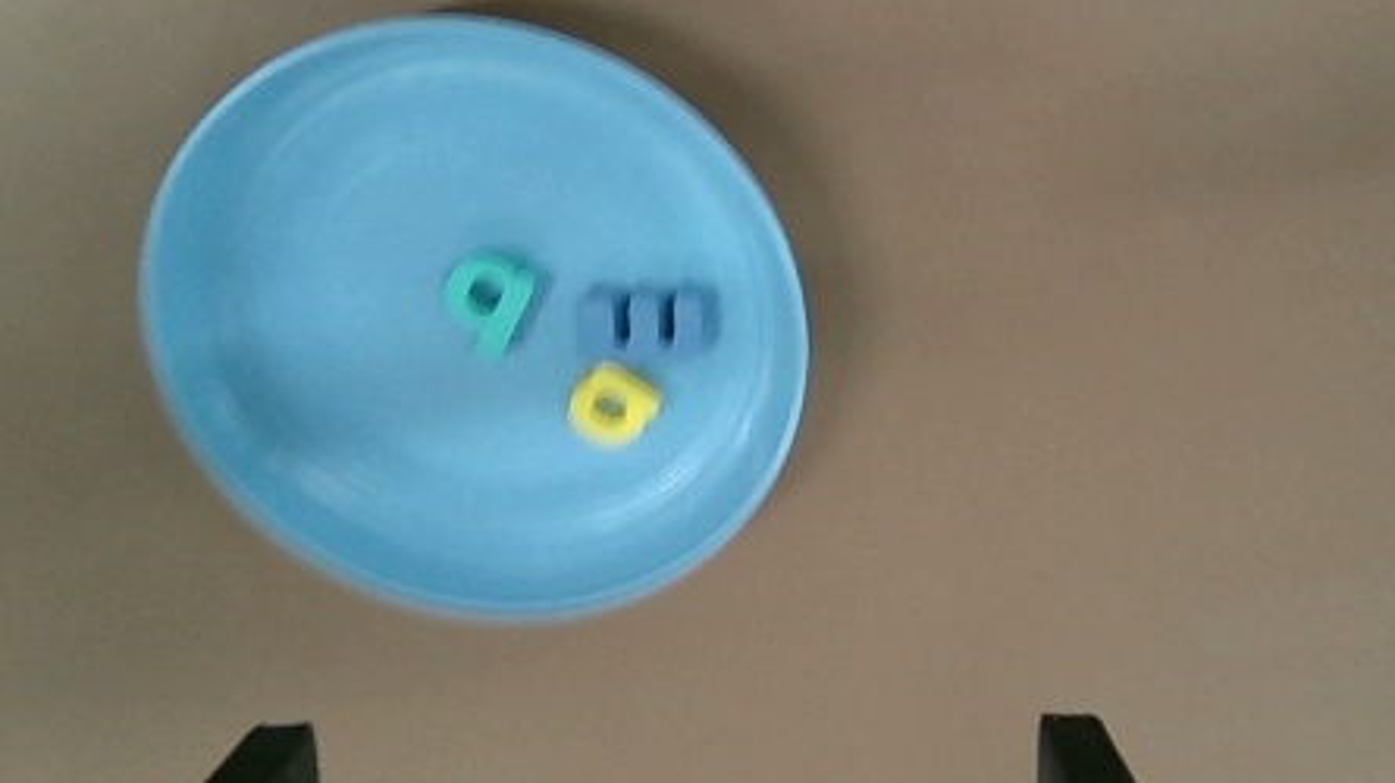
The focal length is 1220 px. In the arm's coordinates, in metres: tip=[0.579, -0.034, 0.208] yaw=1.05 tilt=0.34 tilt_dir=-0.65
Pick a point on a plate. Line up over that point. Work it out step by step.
Plate: at (315, 455)
Going straight down, the gripper lands at: (753, 216)
Offset right in the picture ≈ -0.146 m
Offset up in the picture ≈ -0.086 m
Picture right, in the arm's axes = (cos(yaw), sin(yaw)) = (cos(1.05), sin(1.05)) = (0.498, 0.867)
Picture up, in the arm's axes = (-sin(yaw), cos(yaw)) = (-0.867, 0.498)
Move = offset right * picture right + offset up * picture up = -0.146 * (0.498, 0.867) + (-0.086) * (-0.867, 0.498) = (0.002, -0.169) m
New position = tip + move = (0.579, -0.034) + (0.002, -0.169) = (0.581, -0.203) m
Length of the move = sqrt(0.002^2 + (-0.169)^2) = 0.169 m
Already lined up (within 0.02 m)? 0.169 >= 0.02, so no
